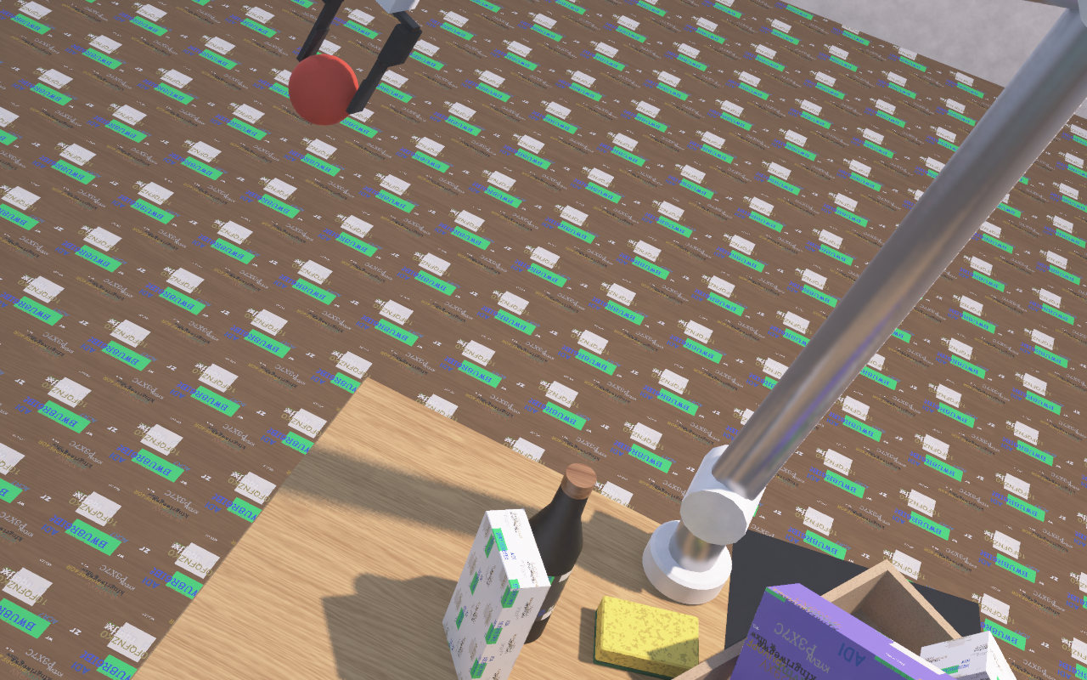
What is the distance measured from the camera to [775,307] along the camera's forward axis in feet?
11.558

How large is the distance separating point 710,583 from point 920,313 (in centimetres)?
228.2

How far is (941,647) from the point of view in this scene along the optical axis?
1466 mm

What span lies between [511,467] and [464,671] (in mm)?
301

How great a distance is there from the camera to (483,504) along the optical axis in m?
1.594

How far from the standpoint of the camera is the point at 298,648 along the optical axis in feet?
4.581

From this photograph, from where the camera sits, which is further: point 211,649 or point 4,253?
point 4,253

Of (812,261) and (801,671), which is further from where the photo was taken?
(812,261)

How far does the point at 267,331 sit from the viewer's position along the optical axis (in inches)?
117.31

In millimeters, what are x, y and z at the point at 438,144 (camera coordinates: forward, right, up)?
(3618, -263, 488)

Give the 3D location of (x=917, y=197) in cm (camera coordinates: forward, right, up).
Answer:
(407.6, 105.6, 40.1)

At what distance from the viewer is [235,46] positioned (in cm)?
368.1

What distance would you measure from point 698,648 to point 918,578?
5.331 feet

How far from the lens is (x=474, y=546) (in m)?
1.377

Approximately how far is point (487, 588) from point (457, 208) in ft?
7.163

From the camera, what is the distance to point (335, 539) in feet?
4.933

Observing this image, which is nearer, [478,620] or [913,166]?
[478,620]

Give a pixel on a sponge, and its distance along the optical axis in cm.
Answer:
(644, 639), 148.4 cm
